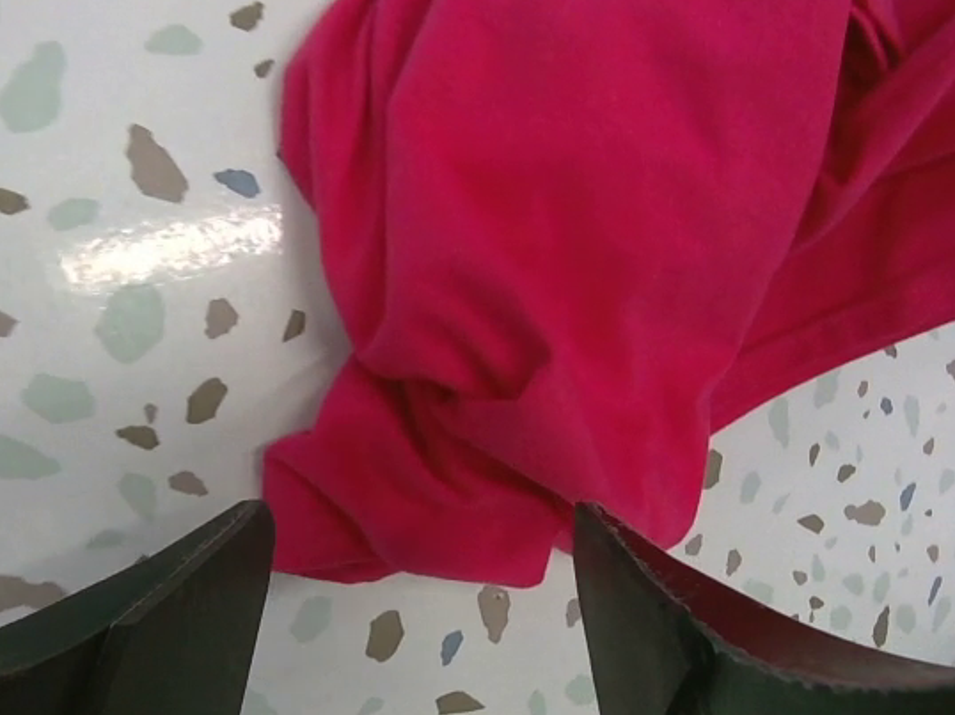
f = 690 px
The pink cloth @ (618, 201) lies roughly 9.9 centimetres from the fingertips.
